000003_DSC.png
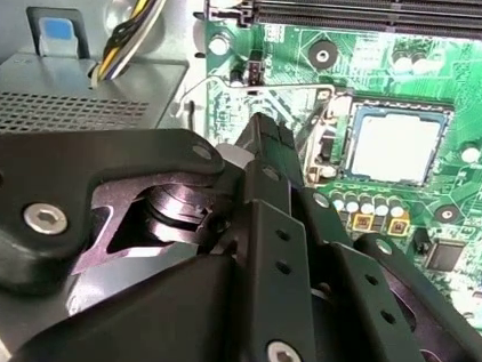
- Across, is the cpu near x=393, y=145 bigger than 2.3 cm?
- Yep.
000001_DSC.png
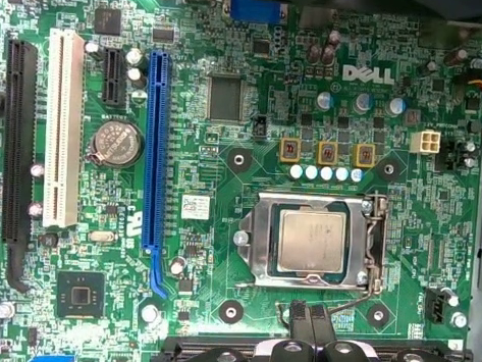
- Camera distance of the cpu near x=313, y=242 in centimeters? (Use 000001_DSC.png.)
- 19.7 cm.
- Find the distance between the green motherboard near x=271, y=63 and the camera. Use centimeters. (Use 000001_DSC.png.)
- 19.7 cm.
